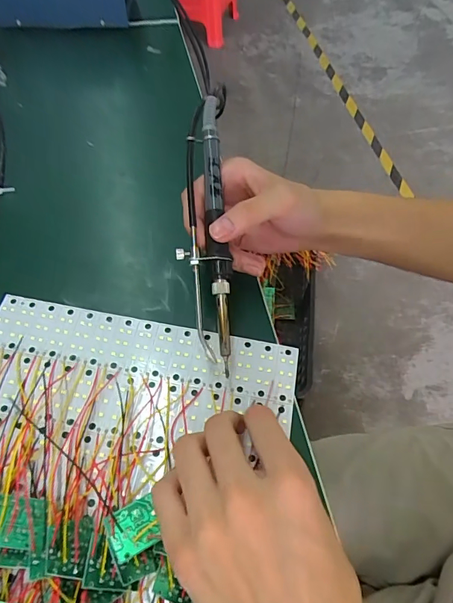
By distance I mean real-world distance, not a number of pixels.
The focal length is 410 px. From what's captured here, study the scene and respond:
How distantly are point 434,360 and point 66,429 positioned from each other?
1.091 meters

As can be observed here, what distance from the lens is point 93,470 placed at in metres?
0.269

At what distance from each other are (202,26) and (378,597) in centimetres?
215.0

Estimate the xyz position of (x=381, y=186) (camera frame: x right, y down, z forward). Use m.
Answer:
(0.652, -0.484, 1.739)

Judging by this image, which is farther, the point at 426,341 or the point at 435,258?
the point at 426,341

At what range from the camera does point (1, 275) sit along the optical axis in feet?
1.148

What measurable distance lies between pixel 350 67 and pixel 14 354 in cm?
217.9

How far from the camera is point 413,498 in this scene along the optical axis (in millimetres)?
376

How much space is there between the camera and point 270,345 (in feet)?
1.059

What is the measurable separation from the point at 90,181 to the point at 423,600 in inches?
19.20

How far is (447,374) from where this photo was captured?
3.649 feet

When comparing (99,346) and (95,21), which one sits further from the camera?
(95,21)

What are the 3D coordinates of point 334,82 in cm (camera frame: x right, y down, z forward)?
(49.7, -101.0, 189.7)

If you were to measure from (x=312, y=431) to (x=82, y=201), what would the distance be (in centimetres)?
82.0

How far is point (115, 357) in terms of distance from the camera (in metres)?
0.313

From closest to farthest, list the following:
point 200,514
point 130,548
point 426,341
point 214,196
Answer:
1. point 200,514
2. point 130,548
3. point 214,196
4. point 426,341

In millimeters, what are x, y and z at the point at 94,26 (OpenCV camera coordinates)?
(-177, -368, 551)

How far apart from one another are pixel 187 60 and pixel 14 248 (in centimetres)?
34.1

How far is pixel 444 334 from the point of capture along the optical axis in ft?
3.878

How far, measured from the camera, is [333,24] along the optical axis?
2.258 m

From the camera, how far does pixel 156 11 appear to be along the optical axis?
0.576m

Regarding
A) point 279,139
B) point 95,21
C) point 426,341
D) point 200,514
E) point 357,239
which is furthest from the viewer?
point 279,139

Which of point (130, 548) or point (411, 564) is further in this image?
point (411, 564)
